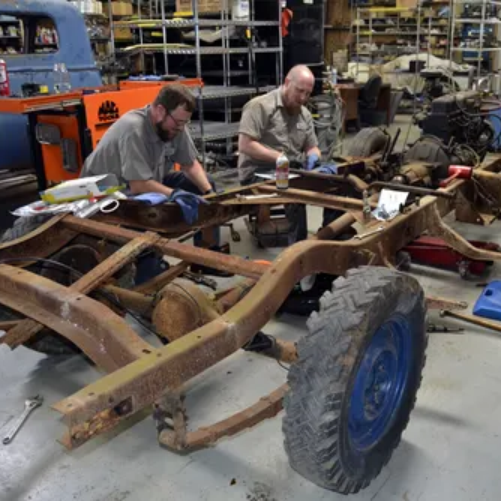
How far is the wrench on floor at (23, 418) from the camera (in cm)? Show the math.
Edge pixels: (40, 395), (2, 443)
Actual size: about 27.8 cm
Apparent size = sqrt((40 - 2)^2 + (443 - 395)^2) = 61 px
Focal length: about 630 px
Depth = focal length * actual size / apparent size = 630 * 27.8 / 61 = 287.1 cm
